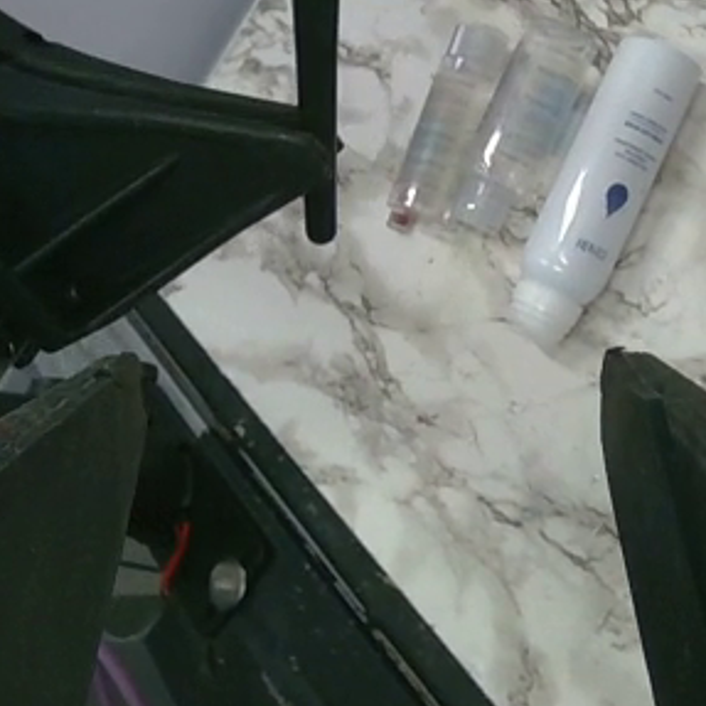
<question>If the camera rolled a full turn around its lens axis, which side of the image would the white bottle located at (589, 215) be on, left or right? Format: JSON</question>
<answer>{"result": "right"}</answer>
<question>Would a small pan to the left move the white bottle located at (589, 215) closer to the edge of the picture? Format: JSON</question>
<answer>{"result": "yes"}</answer>
